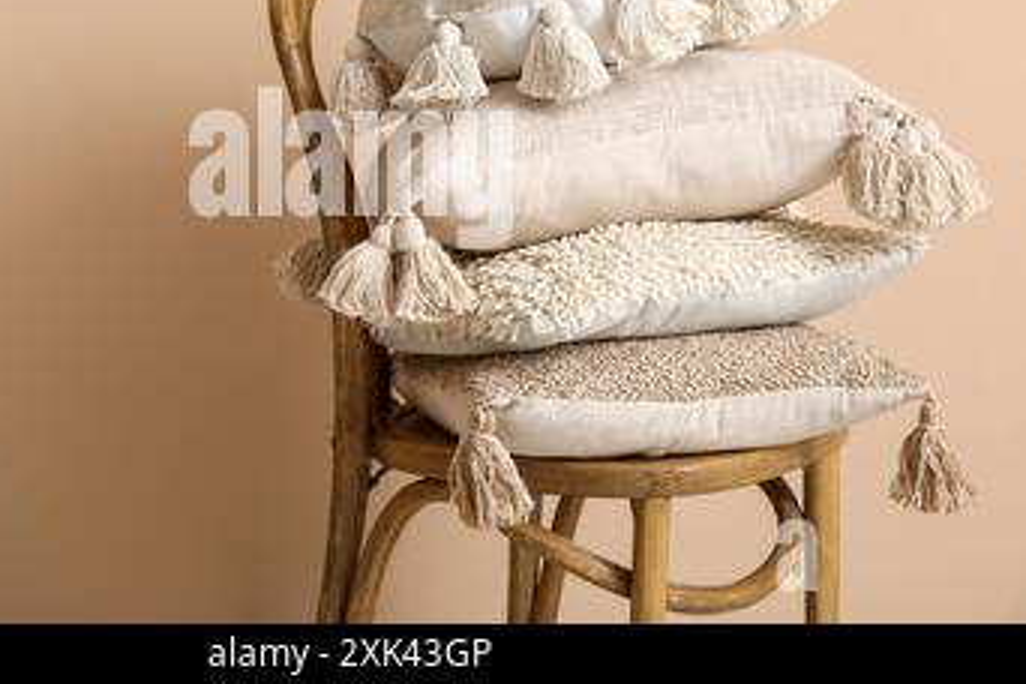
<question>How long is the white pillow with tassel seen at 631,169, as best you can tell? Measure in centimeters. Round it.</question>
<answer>Roughly 55 centimeters.</answer>
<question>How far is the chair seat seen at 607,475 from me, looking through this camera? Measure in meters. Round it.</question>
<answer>It's roughly 1.81 meters from the lens.</answer>
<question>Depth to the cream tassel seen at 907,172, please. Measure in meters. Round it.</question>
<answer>It's 1.83 meters away.</answer>
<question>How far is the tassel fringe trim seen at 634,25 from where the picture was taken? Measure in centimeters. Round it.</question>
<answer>The camera is 183 centimeters from the tassel fringe trim seen at 634,25.</answer>
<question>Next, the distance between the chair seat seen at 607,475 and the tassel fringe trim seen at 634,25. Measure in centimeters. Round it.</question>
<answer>Around 37 centimeters, point to point.</answer>
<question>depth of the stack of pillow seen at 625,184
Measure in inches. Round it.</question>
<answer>The depth is 73 inches.</answer>
